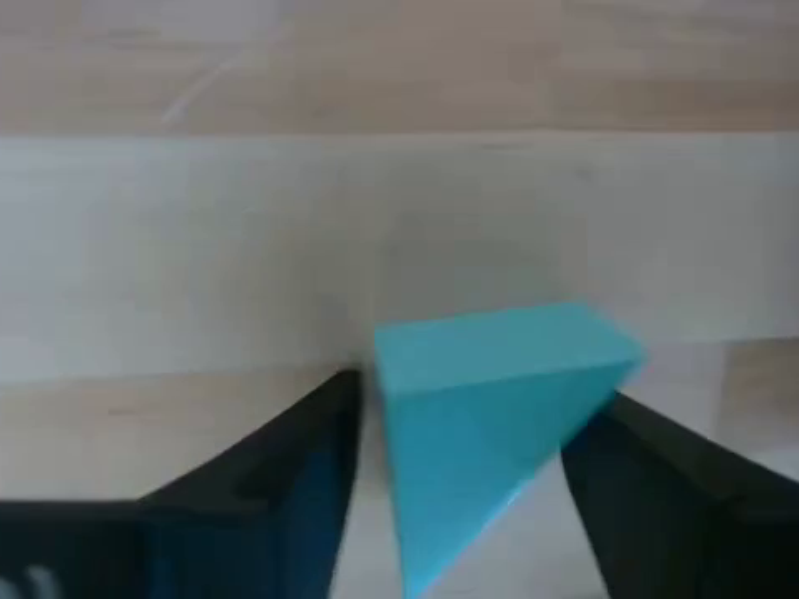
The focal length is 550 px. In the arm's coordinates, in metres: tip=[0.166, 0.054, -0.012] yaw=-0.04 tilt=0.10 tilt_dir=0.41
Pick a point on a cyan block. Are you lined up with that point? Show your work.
Cyan block: at (498, 380)
Where the gripper would land: (462, 395)
Gap right in the image: about 0.000 m
Gap up in the image: about 0.015 m
Image right, in the arm's axes = (cos(yaw), sin(yaw)) = (cos(-0.04), sin(-0.04)) = (0.999, -0.040)
Image up, in the arm's axes = (-sin(yaw), cos(yaw)) = (0.040, 0.999)
Move = gap right * image right + gap up * image up = 0.000 * (0.999, -0.040) + 0.015 * (0.040, 0.999) = (0.001, 0.015) m
New position = tip + move = (0.166, 0.054) + (0.001, 0.015) = (0.167, 0.069) m
Length of the move = sqrt(0.001^2 + 0.015^2) = 0.015 m
Lined up (within 0.02 m)? 0.015 < 0.02, so yes
